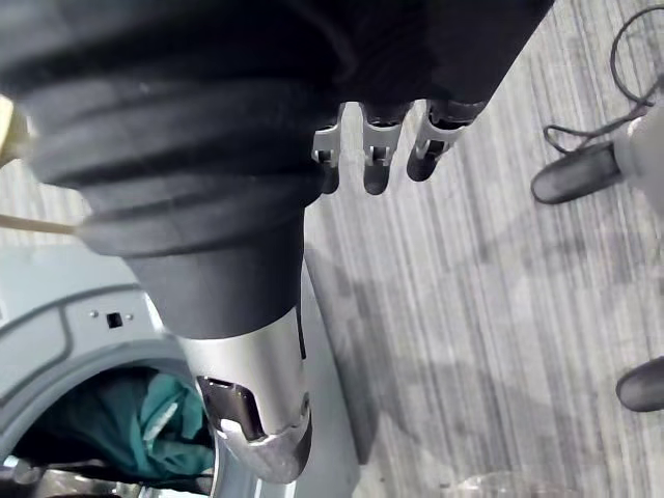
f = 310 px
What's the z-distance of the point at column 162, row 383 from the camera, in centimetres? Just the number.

41.0

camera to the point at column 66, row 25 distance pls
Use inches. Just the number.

1.4

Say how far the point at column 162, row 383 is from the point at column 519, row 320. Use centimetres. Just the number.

60.2

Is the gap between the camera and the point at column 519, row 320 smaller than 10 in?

No.

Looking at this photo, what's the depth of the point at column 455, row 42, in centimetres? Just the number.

7.2

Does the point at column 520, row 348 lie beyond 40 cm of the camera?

Yes.

